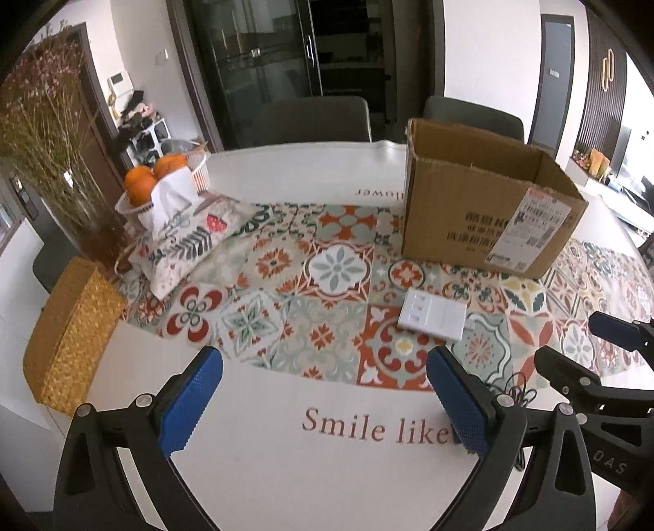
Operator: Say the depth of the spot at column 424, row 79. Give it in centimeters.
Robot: 108.1 cm
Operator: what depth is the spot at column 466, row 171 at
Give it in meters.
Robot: 0.205 m
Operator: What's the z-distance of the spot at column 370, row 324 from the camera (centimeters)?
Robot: 28.3 cm
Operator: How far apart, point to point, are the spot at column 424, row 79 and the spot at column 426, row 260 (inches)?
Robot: 58.4 in
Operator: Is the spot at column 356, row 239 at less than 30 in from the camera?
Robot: yes
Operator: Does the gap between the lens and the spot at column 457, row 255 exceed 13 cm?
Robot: yes
